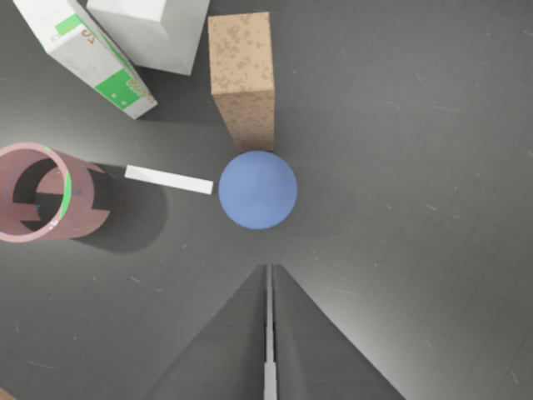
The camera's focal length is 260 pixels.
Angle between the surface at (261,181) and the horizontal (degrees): 9°
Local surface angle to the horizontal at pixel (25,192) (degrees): 89°
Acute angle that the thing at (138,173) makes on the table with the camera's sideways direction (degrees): 11°
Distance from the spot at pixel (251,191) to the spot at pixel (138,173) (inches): 4.5 in
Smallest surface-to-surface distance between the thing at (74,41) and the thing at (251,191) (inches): 3.6 in
